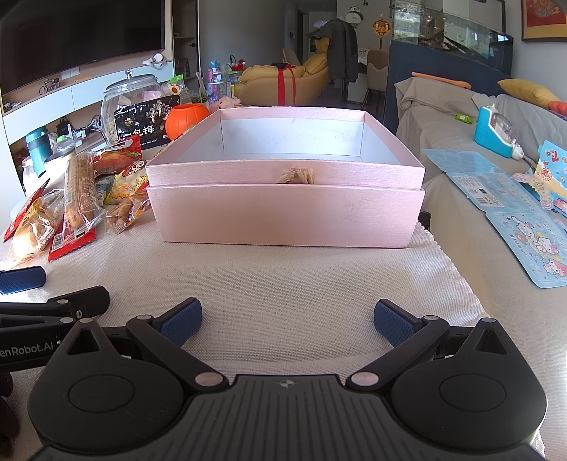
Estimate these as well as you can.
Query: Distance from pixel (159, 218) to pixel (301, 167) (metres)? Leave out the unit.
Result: 0.115
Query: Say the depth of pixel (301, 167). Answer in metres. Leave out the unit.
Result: 0.165
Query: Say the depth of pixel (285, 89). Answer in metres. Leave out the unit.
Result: 1.709
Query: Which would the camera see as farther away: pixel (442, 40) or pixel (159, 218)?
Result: pixel (442, 40)
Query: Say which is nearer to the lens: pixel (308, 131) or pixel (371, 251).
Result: pixel (371, 251)
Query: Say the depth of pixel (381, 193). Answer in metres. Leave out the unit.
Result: 0.168
